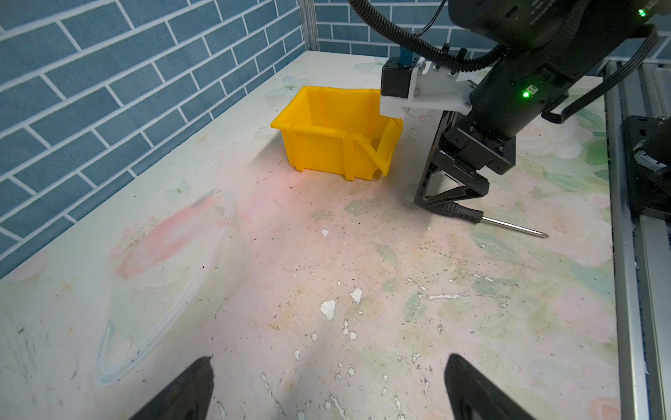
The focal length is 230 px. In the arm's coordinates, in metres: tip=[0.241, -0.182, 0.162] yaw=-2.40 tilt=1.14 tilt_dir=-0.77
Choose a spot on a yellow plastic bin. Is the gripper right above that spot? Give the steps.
Yellow plastic bin: pixel (339, 136)
Spot straight below the gripper: (350, 392)
Error right in the picture ≈ 0.006 m (measured parallel to the ground, though from here the point appears left of the landing spot)
Error up in the picture ≈ 0.256 m
Picture right, in the arm's axes = (cos(yaw), sin(yaw)) = (cos(-2.40), sin(-2.40)) = (-0.737, -0.675)
Picture up, in the arm's axes = (-sin(yaw), cos(yaw)) = (0.675, -0.737)
Move = error right × picture right + error up × picture up = 0.006 × (-0.737, -0.675) + 0.256 × (0.675, -0.737) = (0.168, -0.193) m
Target = tip + move = (0.241, -0.182) + (0.168, -0.193) = (0.409, -0.375) m
Distance to move = √(0.168² + (-0.193)²) = 0.256 m
Lined up (within 0.02 m)? 0.256 ≥ 0.02, so no
